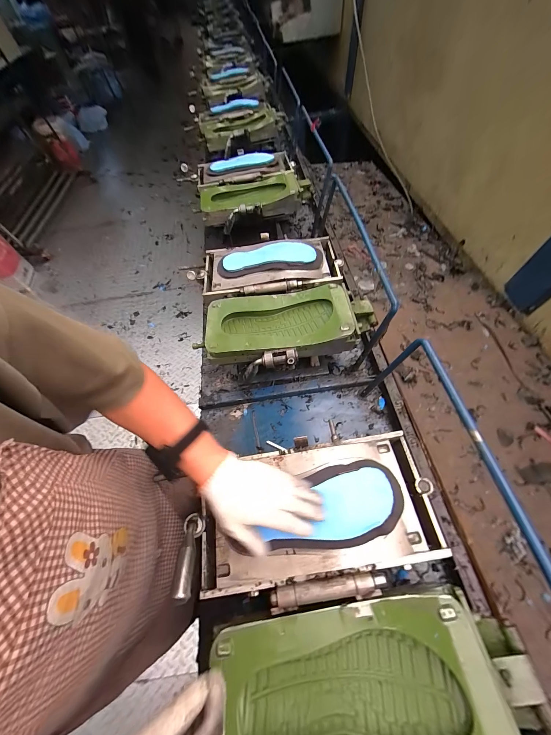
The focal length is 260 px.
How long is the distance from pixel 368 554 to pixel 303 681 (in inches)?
7.05

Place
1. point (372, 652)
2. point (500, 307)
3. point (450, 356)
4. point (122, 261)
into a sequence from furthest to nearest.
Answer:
point (122, 261), point (500, 307), point (450, 356), point (372, 652)

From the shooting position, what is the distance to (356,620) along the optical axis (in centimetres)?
35.0

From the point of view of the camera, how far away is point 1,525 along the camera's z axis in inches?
6.36

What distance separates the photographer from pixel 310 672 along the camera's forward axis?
0.347 m

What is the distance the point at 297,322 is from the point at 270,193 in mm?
588

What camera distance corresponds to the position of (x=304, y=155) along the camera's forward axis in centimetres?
139.5

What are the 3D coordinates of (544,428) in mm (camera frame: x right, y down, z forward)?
(661, 149, 630)

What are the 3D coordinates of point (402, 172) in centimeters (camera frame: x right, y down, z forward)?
(65.9, -101.6, 133.5)

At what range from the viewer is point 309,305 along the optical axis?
2.151ft

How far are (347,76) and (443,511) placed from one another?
9.188 ft

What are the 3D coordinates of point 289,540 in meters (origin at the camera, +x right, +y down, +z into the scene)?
(0.021, 0.263, 0.389)

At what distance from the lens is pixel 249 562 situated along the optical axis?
387 millimetres

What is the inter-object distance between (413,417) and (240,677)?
0.579 meters

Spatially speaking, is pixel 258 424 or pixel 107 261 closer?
pixel 258 424

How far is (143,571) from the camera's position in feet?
1.223

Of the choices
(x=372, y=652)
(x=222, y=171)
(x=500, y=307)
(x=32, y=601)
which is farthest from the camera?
(x=222, y=171)

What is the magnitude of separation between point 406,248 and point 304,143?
822 mm

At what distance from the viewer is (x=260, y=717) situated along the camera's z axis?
13.12 inches

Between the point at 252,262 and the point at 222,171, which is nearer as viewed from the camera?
the point at 252,262

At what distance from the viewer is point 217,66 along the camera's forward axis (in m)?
1.598

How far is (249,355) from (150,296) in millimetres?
1687

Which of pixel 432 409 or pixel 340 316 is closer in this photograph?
pixel 340 316
